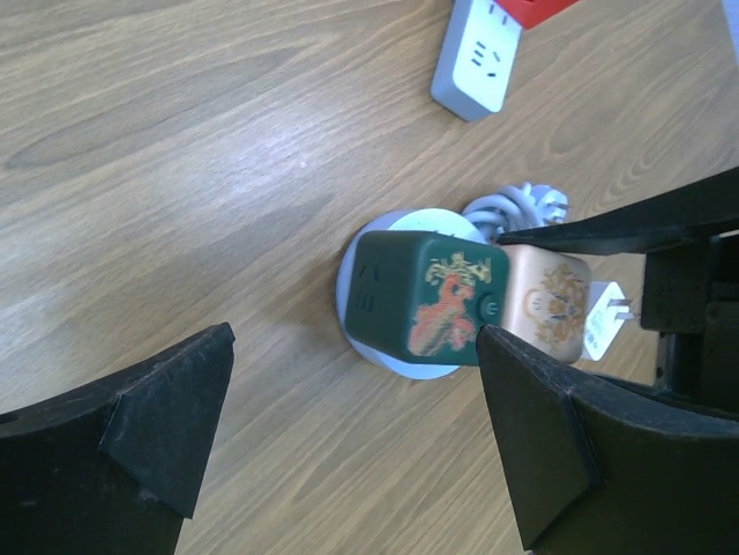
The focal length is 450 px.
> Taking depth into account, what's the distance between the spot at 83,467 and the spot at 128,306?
~15.5 centimeters
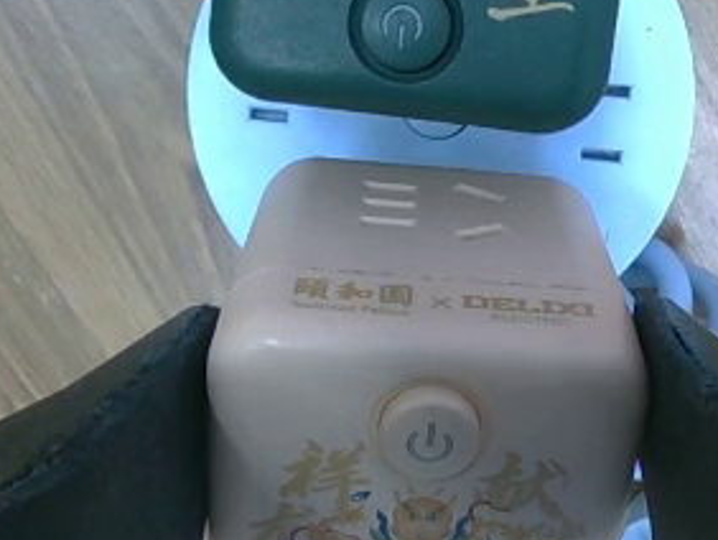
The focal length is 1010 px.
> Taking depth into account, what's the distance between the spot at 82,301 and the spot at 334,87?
~13.4 centimeters
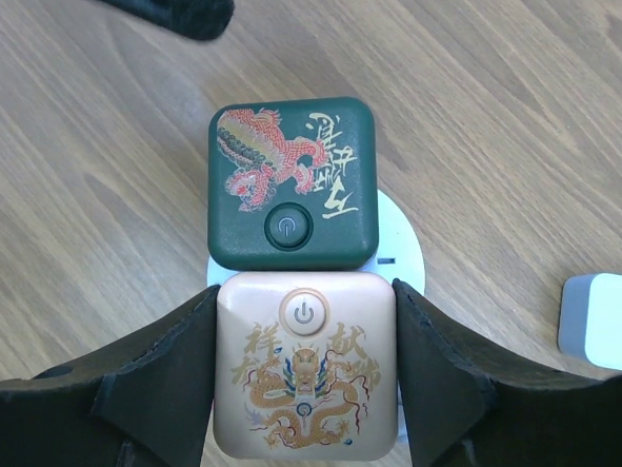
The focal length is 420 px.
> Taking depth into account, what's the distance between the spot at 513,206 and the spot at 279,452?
~17.7 centimeters
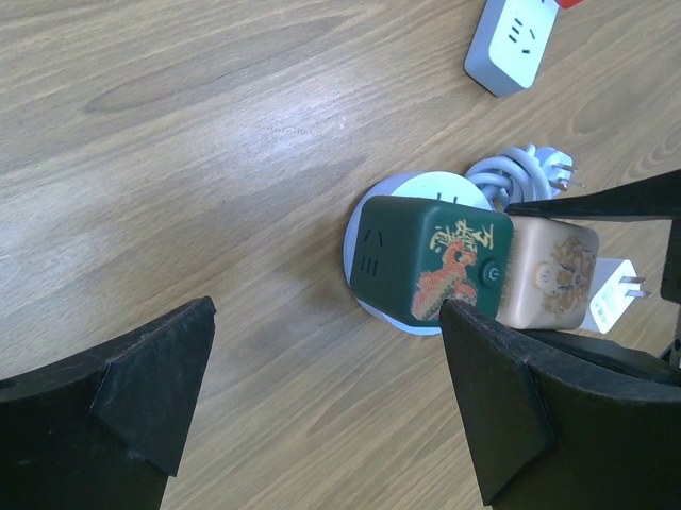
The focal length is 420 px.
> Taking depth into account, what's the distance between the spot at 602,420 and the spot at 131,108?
~22.7 centimeters
